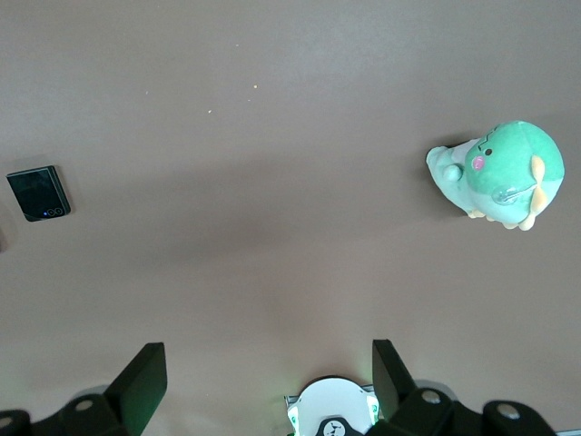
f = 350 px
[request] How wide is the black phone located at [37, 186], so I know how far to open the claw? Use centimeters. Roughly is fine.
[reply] 8 cm
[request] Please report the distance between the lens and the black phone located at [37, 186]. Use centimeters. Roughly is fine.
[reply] 56 cm
